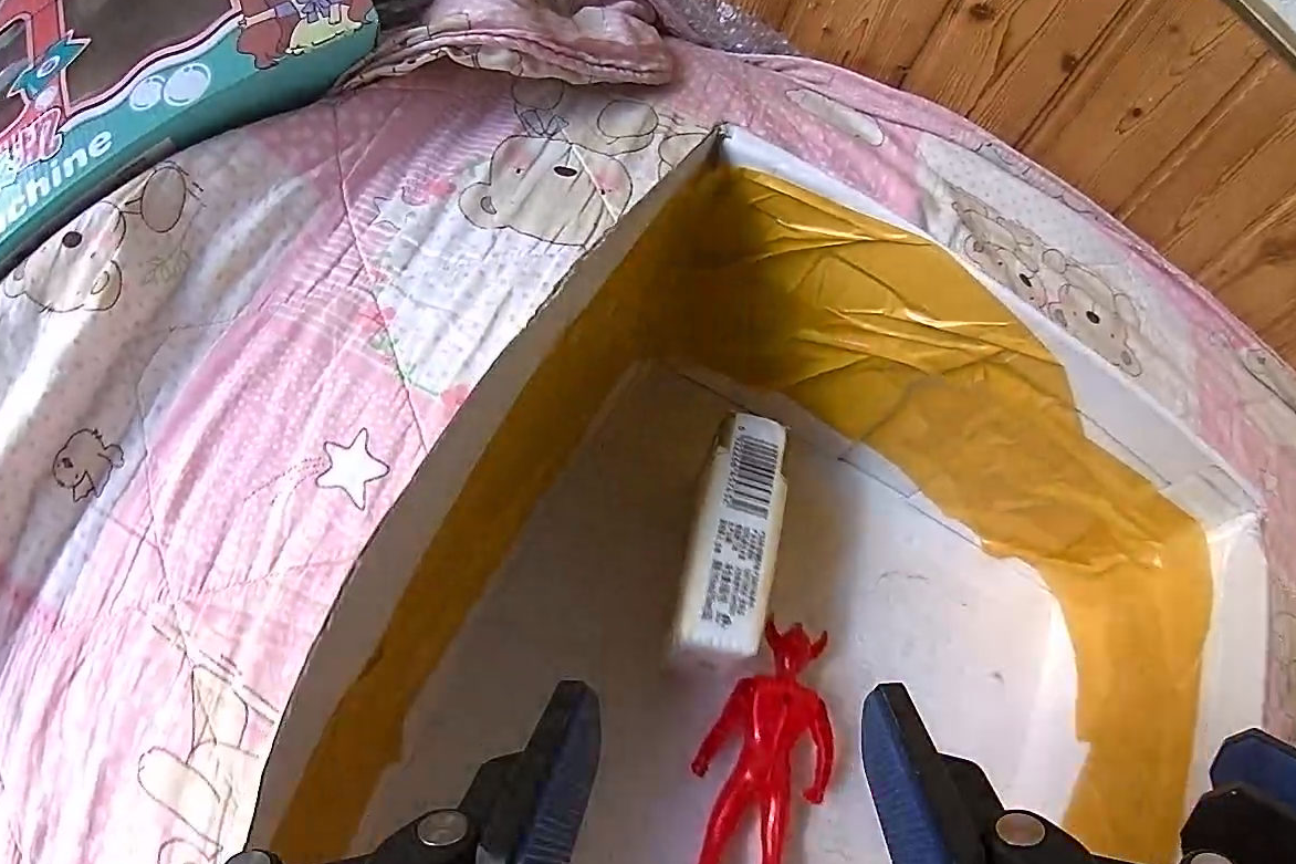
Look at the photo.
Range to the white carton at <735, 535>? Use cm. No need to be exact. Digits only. 20
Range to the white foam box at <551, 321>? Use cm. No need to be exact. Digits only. 14
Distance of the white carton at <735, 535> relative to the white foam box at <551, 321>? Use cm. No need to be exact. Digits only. 9
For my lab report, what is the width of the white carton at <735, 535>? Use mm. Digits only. 25
